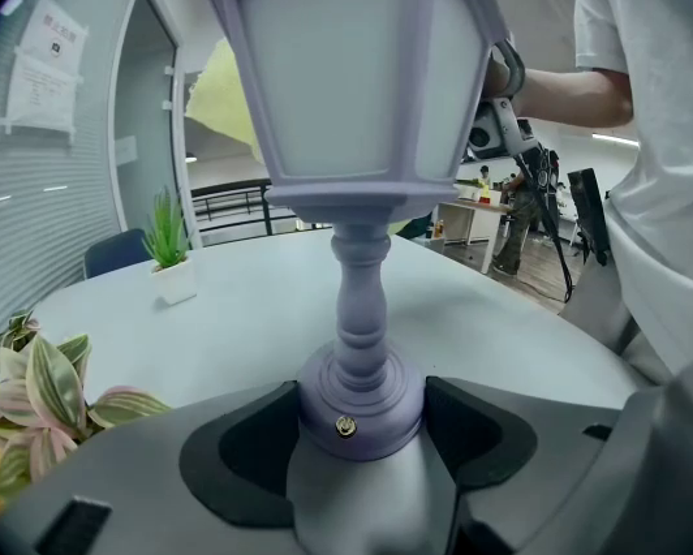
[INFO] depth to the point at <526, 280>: 188.4 cm.
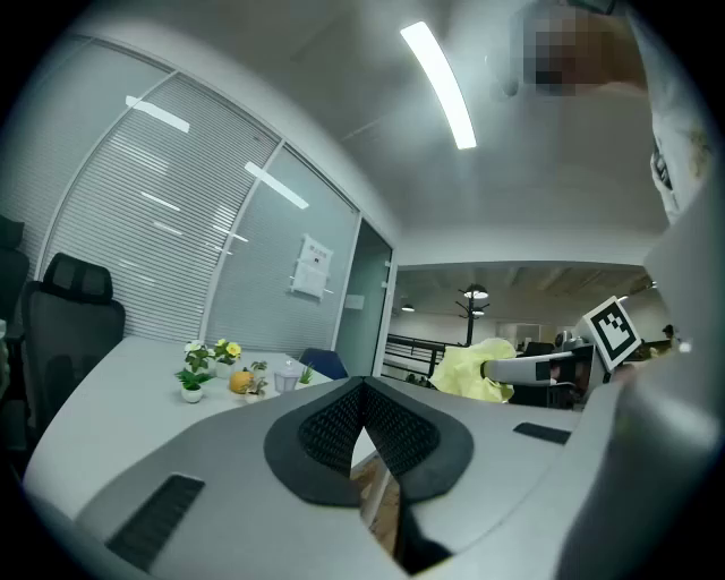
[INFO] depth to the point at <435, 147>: 158.9 cm.
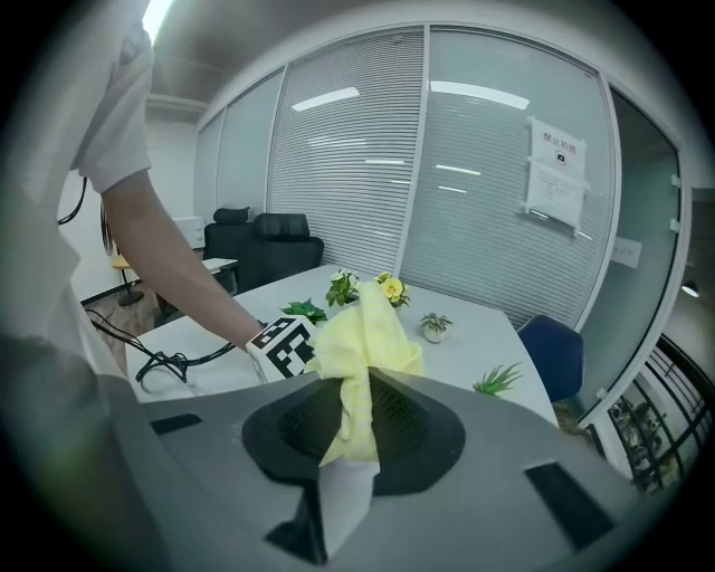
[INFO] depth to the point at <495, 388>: 21.1 cm.
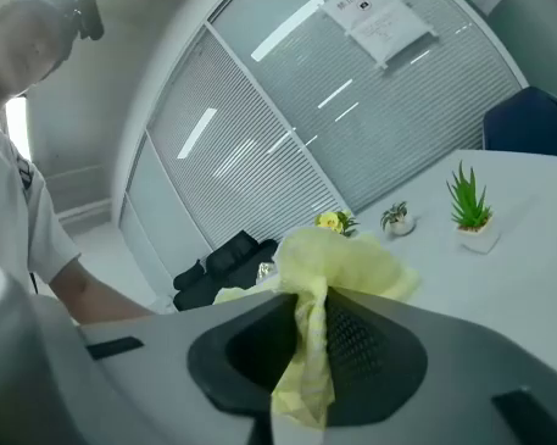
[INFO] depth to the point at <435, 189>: 43.5 cm.
